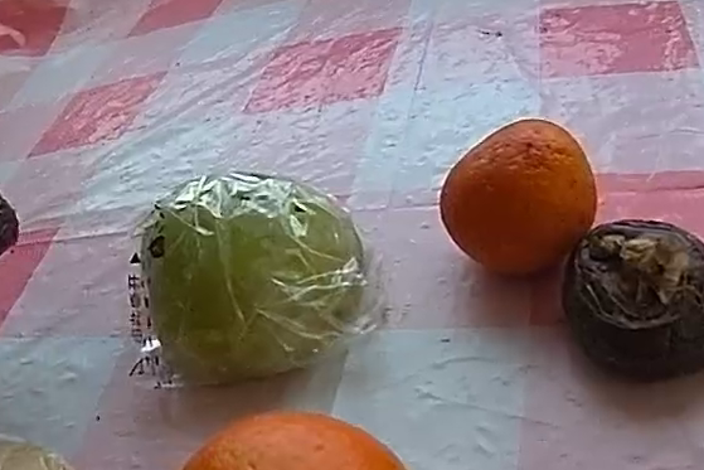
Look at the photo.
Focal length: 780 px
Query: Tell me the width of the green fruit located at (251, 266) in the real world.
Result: 55 mm
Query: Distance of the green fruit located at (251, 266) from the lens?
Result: 181 mm
